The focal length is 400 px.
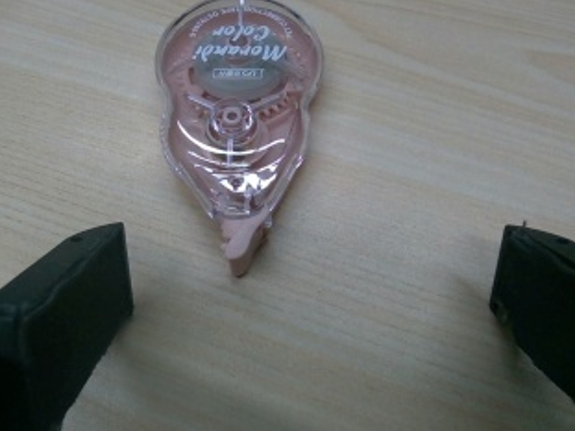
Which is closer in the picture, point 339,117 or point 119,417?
point 119,417

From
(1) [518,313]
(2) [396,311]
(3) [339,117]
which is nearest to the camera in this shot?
(1) [518,313]

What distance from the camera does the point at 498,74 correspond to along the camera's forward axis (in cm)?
14.0

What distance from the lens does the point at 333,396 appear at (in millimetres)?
93

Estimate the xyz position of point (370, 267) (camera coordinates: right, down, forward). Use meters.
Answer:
(0.022, 0.014, 0.108)

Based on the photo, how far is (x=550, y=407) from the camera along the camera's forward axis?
9.4cm

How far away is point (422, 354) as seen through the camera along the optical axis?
0.323 ft

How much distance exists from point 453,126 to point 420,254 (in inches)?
1.84

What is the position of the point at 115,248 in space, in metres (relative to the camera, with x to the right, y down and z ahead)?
(-0.034, 0.007, 0.078)

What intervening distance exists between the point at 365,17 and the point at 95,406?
0.152 meters

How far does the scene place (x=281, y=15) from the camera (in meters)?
0.127

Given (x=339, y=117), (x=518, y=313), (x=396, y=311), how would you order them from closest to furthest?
(x=518, y=313), (x=396, y=311), (x=339, y=117)

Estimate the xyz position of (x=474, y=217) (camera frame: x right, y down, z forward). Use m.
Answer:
(0.053, 0.001, 0.115)

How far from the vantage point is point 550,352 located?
75mm

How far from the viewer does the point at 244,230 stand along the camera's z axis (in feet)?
0.333

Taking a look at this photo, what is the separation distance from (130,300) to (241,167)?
44 millimetres

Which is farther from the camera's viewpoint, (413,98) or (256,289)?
(413,98)

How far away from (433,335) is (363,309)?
0.71 inches

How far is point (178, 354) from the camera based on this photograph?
0.317 feet

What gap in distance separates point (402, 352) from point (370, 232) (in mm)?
32

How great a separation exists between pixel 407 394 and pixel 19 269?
104 millimetres

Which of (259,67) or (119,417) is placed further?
(259,67)

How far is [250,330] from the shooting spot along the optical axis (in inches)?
3.92
